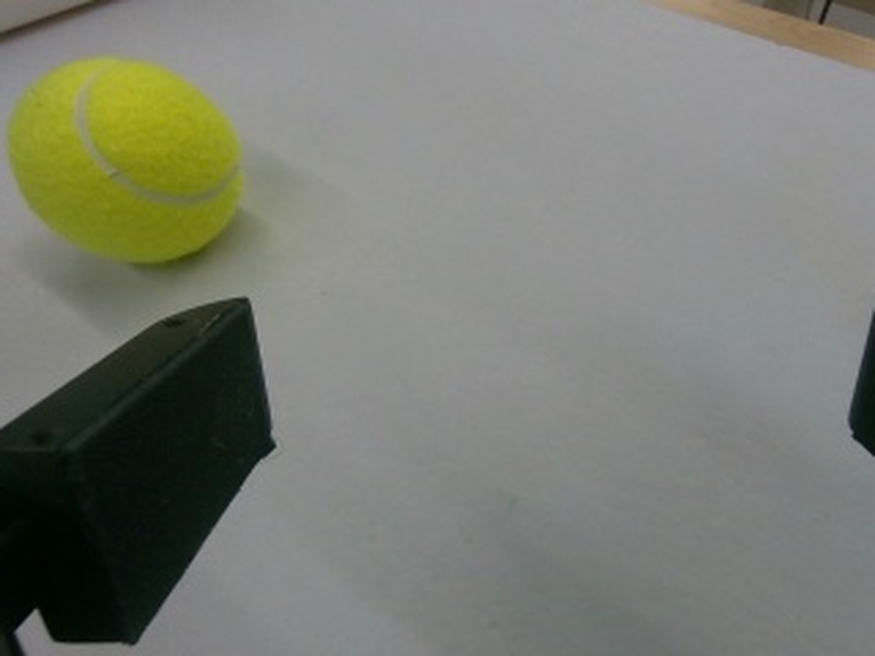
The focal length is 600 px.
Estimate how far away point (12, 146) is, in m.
0.17
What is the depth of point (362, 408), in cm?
18.2
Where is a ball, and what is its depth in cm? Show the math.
Location: (127, 154)
Edge pixels: (124, 58), (124, 261)
Span in pixels = 261 − 58 = 203 px
Actual span ≈ 6.3 cm
Depth = focal length × actual span ÷ span in pixels = 600 × 6.3 ÷ 203 = 18.6 cm
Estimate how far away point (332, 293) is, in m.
0.21
